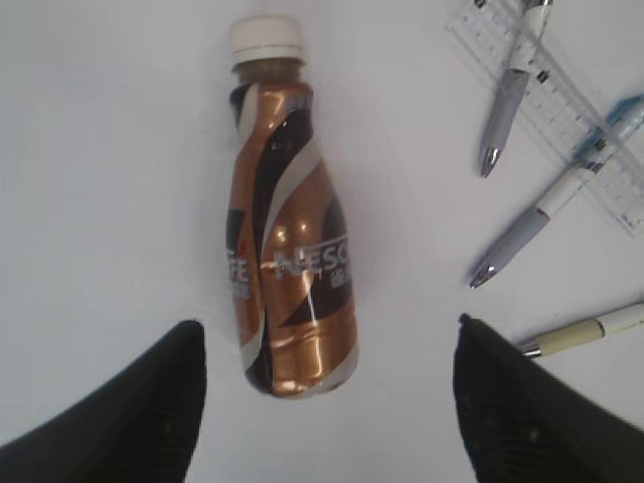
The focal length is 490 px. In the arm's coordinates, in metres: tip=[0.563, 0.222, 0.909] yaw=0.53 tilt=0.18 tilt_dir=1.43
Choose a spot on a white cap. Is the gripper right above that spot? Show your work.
White cap: pixel (263, 35)
Going straight down, the gripper lands at: (305, 250)
Offset right in the picture ~ -0.017 m
Offset up in the picture ~ 0.088 m
Picture right, in the arm's axes = (cos(yaw), sin(yaw)) = (cos(0.53), sin(0.53)) = (0.863, 0.506)
Picture up, in the arm's axes = (-sin(yaw), cos(yaw)) = (-0.506, 0.863)
Move = offset right * picture right + offset up * picture up = -0.017 * (0.863, 0.506) + 0.088 * (-0.506, 0.863) = (-0.059, 0.067) m
Target = tip + move = (0.563, 0.222) + (-0.059, 0.067) = (0.504, 0.289) m
Length of the move = sqrt((-0.059)**2 + 0.067**2) = 0.089 m
Lined up (within 0.02 m)? 0.089 >= 0.02, so no
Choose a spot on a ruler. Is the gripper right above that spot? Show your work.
Ruler: pixel (488, 25)
Going straight down, the gripper lands at: (305, 250)
Offset right in the picture ~ 0.097 m
Offset up in the picture ~ 0.101 m
Picture right, in the arm's axes = (cos(yaw), sin(yaw)) = (cos(0.53), sin(0.53)) = (0.863, 0.506)
Picture up, in the arm's axes = (-sin(yaw), cos(yaw)) = (-0.506, 0.863)
Move = offset right * picture right + offset up * picture up = 0.097 * (0.863, 0.506) + 0.101 * (-0.506, 0.863) = (0.033, 0.136) m
Target = tip + move = (0.563, 0.222) + (0.033, 0.136) = (0.596, 0.358) m
Length of the move = sqrt(0.033**2 + 0.136**2) = 0.140 m
Lined up (within 0.02 m)? 0.140 >= 0.02, so no
